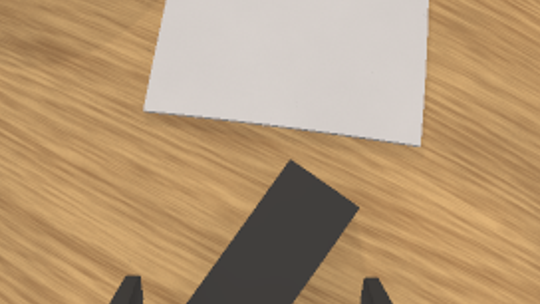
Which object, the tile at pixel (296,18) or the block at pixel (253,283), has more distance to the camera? The tile.
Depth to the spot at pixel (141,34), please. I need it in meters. About 0.180 meters.
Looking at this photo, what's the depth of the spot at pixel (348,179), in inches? About 6.5 inches.
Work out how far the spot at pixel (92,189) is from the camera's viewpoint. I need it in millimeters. About 169 millimeters.
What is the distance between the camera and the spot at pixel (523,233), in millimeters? About 160 millimeters.
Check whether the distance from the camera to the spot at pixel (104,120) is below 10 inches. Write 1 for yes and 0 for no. 1
